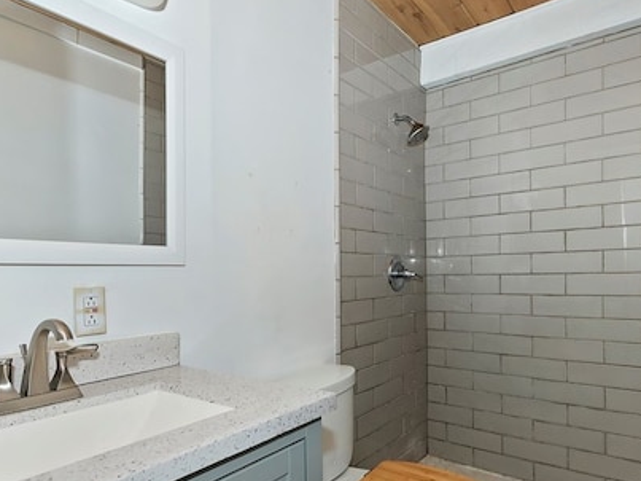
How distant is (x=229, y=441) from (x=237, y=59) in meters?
1.25

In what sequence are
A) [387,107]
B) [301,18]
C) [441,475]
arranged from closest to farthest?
[441,475]
[301,18]
[387,107]

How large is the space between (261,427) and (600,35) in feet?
7.61

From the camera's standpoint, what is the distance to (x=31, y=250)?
3.30ft

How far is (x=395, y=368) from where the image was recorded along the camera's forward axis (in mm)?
2245

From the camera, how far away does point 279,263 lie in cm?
167

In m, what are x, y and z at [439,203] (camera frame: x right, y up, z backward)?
(0.66, 0.20, -2.59)

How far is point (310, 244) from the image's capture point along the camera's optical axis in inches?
71.7

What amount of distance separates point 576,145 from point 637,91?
31 centimetres

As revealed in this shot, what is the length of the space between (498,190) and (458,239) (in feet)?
1.05

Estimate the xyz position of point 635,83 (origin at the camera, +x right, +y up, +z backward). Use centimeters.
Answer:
(138, 68, -210)

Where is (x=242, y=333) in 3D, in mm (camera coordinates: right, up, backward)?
(-254, -306, -1500)

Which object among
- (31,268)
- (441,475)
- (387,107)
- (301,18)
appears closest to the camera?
(31,268)

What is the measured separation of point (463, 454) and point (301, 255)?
150 cm

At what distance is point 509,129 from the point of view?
94.6 inches

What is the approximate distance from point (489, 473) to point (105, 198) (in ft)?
7.28

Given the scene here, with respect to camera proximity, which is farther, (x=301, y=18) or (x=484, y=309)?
(x=484, y=309)

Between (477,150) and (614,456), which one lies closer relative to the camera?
(614,456)

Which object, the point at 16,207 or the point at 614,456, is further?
the point at 614,456

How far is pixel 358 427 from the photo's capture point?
1.94 m

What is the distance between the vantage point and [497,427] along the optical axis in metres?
2.31

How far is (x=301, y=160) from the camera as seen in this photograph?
1.81m

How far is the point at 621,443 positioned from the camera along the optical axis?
199 centimetres
